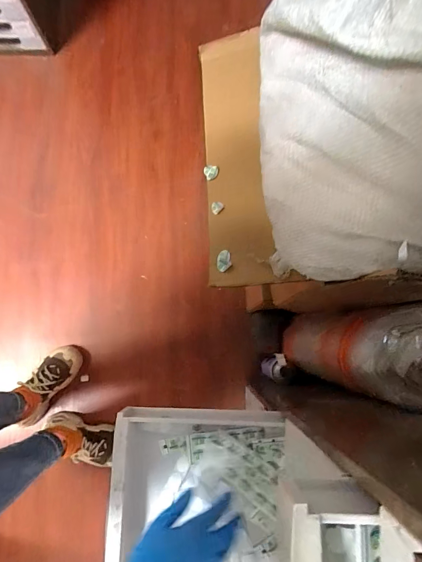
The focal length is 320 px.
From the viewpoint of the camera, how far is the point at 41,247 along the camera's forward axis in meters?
1.147

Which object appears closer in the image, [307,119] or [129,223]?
[307,119]

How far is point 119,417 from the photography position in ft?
1.601

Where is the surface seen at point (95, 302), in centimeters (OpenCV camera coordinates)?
(-37.9, 6.9, 105.4)

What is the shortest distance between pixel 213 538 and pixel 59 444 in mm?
572

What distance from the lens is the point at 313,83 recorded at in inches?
12.85

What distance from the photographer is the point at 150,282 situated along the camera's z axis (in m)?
1.031

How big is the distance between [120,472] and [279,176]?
0.463 m

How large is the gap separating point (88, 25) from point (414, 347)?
147.9 cm

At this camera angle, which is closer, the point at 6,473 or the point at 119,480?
the point at 119,480

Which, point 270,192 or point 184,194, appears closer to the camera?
point 270,192

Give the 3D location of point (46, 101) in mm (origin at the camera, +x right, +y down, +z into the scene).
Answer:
(-672, -737, 1315)

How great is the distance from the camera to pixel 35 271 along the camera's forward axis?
115.6cm

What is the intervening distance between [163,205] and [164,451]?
2.464ft

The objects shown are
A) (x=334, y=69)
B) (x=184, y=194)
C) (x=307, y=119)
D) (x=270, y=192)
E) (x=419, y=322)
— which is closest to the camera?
(x=334, y=69)

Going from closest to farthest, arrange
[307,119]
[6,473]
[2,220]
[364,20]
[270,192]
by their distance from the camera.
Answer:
1. [364,20]
2. [307,119]
3. [270,192]
4. [6,473]
5. [2,220]

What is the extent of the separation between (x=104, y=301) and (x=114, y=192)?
37.8 cm

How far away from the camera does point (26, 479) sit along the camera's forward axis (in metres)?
0.707

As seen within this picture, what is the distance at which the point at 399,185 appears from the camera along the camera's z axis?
0.281 m

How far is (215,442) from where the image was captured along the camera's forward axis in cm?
50.5

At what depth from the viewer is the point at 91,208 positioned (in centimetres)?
110.1

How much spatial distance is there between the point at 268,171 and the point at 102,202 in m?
0.857

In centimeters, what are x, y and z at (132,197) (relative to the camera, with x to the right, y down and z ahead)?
(-26.7, -28.2, 108.9)
